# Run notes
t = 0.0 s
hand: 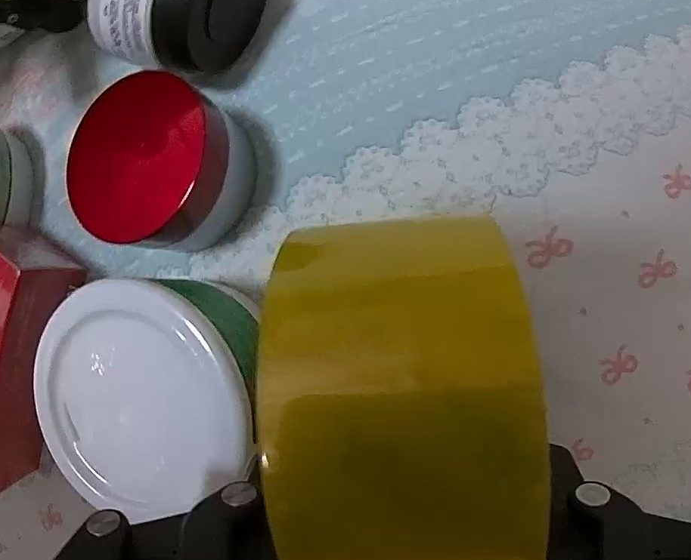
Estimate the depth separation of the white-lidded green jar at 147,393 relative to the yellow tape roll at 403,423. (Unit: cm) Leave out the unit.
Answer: 3.9
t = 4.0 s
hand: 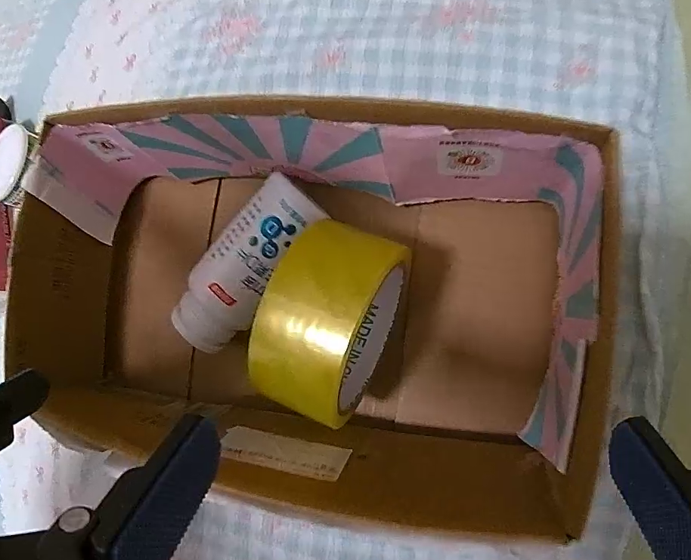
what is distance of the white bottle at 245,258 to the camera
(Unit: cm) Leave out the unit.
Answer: 23.8
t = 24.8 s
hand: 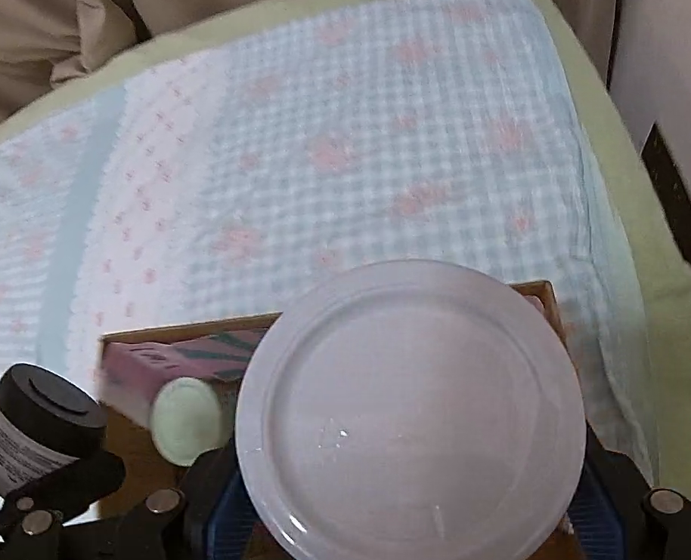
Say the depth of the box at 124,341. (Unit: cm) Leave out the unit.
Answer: 30.5
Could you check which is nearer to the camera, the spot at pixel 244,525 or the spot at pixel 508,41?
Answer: spot at pixel 244,525
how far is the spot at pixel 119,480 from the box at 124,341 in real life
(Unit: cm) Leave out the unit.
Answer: 17.1
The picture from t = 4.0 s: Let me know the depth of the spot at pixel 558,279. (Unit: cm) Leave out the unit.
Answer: 22.2
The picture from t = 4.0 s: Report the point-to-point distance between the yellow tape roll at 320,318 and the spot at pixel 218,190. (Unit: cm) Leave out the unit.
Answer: 15.7
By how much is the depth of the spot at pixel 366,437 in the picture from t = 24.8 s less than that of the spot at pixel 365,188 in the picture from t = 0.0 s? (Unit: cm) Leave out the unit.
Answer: 6.9
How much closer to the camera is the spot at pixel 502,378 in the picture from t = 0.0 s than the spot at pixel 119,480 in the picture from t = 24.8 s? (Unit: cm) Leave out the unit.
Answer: 8.5
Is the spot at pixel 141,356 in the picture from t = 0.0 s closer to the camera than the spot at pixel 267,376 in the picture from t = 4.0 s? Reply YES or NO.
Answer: YES
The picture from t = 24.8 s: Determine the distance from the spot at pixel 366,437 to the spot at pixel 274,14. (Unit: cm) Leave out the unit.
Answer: 63.8
